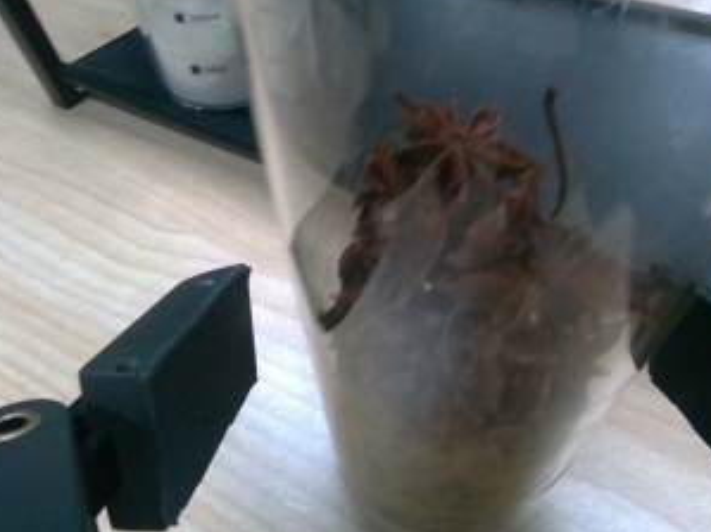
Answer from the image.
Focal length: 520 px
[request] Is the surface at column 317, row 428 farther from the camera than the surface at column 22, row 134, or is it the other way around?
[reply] the surface at column 22, row 134
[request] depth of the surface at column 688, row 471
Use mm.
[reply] 133 millimeters
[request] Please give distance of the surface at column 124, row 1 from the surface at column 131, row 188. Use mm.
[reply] 181 millimeters
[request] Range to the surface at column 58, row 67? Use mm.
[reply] 245 millimeters
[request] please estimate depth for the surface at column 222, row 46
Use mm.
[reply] 209 millimeters
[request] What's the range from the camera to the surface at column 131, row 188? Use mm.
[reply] 218 millimeters
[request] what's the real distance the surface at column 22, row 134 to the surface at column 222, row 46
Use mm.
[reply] 106 millimeters
